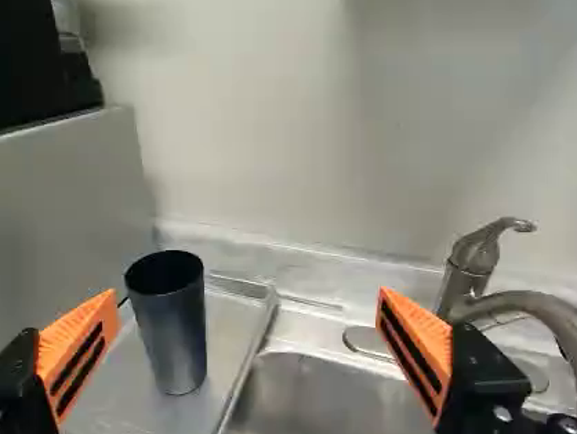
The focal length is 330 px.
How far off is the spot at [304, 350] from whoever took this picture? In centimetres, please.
48
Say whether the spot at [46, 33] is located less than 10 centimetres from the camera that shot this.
No
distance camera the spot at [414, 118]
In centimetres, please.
47
